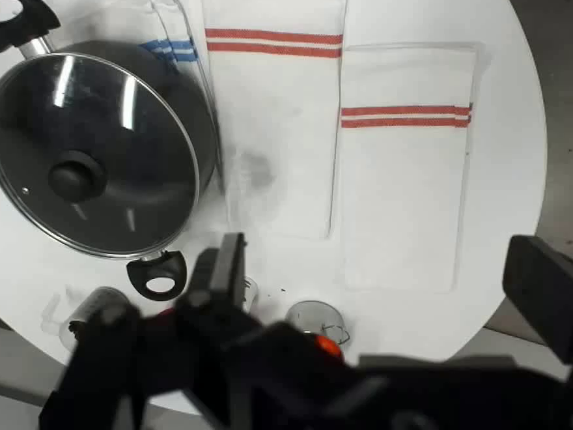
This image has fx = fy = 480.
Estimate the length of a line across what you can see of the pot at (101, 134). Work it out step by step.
Actual size ≈ 23.9 cm
Edge pixels: (30, 221), (140, 47)
Apparent size = sqrt((140 - 30)^2 + (221 - 47)^2) = 206 px
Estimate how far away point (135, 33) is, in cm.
54.9
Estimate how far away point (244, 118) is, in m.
0.576
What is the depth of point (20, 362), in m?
1.380
